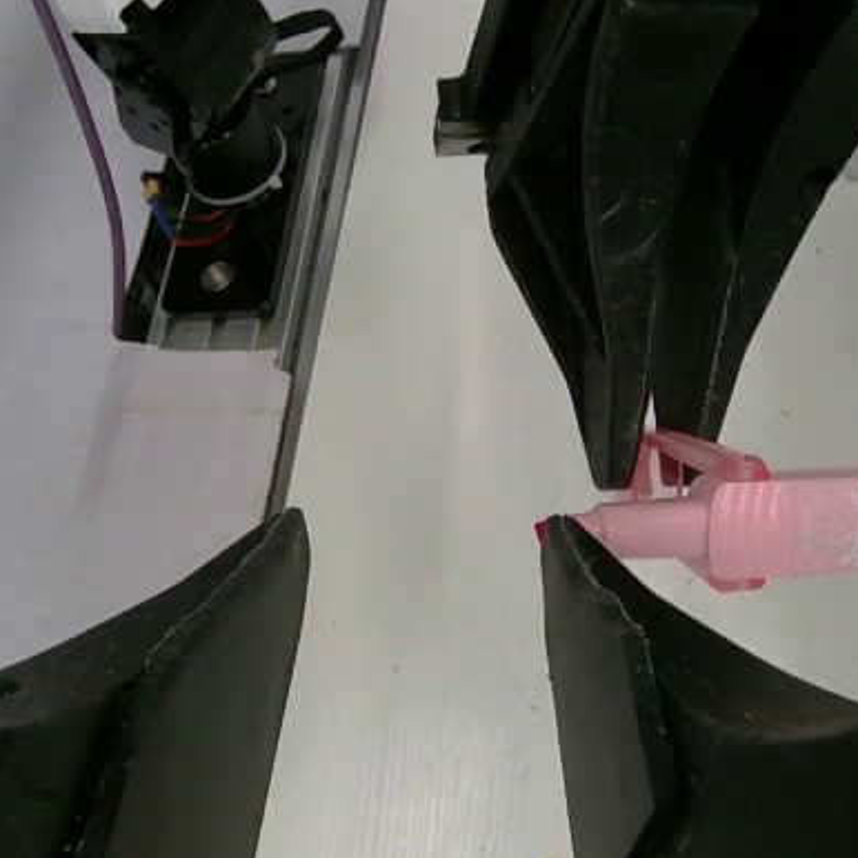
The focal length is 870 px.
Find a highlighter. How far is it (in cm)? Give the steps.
Location: (792, 527)
Opposite edges: (747, 589), (766, 468)
Size in pixels = sqrt((766 - 747)^2 + (589 - 468)^2) = 122 px
Actual size: about 2.3 cm
Distance = focal length * actual size / size in pixels = 870 * 2.3 / 122 = 16.4 cm
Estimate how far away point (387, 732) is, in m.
0.39
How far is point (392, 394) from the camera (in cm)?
46.3
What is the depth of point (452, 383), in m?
0.46
